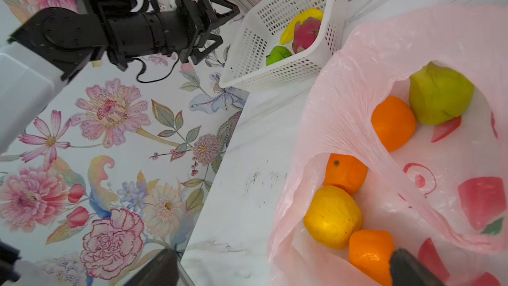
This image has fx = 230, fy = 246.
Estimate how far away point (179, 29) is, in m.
0.36
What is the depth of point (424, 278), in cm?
7.5
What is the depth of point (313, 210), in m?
0.32
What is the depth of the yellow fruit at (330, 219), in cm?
30.0
